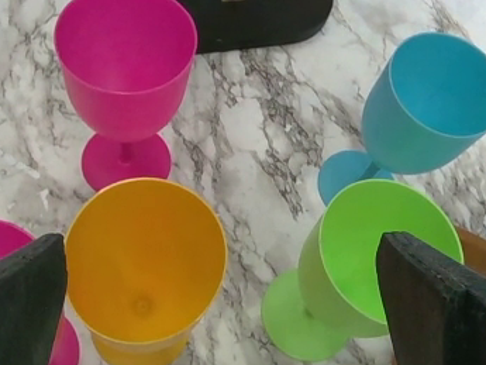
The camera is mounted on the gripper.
(1) Please say distance from gripper finger tip until the green cup at pixel (321, 305). In centimetres, please. Digits only.
Solution: 17.9
